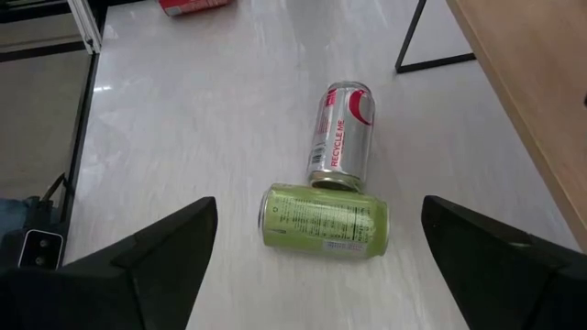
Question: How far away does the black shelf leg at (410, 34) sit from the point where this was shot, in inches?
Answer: 13.7 in

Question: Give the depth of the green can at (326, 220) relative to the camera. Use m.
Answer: 0.274 m

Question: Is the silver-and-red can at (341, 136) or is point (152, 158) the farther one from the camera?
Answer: point (152, 158)

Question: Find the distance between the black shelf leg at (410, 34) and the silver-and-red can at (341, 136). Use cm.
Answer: 15.8 cm

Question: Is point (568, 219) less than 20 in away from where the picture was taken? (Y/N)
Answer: Y

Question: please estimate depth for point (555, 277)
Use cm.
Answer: 5.9 cm

